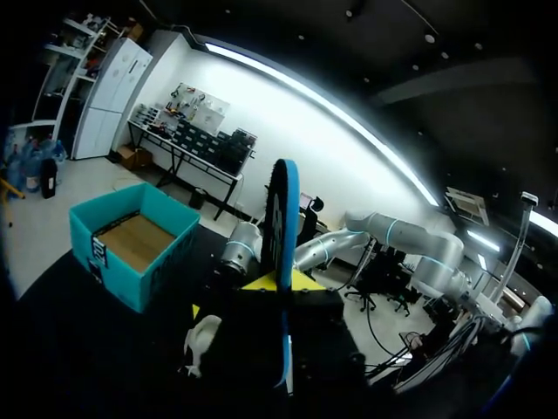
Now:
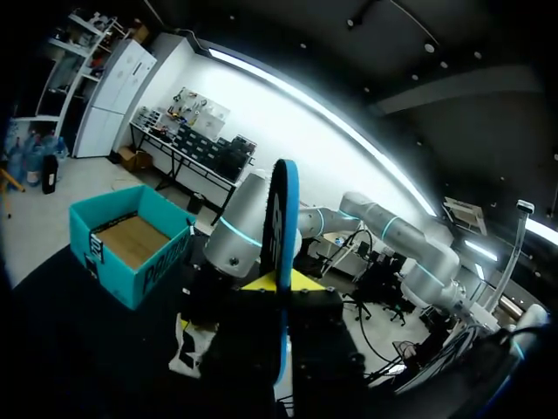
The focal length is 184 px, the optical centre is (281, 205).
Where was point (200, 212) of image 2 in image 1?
[203, 207]
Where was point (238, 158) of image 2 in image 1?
[239, 151]
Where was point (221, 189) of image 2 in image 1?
[222, 183]
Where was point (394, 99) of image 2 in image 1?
[395, 90]
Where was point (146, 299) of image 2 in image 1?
[152, 301]
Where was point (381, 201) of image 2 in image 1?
[382, 191]
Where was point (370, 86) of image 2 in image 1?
[369, 77]
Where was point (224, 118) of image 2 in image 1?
[223, 112]
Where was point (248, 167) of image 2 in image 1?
[248, 160]
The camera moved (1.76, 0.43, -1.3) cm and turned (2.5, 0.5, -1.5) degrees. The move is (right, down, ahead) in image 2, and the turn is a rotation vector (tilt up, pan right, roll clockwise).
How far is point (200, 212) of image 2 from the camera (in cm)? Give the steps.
In image 1: (203, 207)
Lens distortion: too large to triangulate
Depth: about 288.3 cm
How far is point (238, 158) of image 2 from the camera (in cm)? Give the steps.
In image 1: (239, 151)
Lens distortion: small
Corrected for the turn = (239, 151) rotated by (-2.5, -0.5, 1.5) degrees = (239, 158)
Parallax in x = 239 - 238 = 1 px, too small to triangulate
Depth: about 265.9 cm
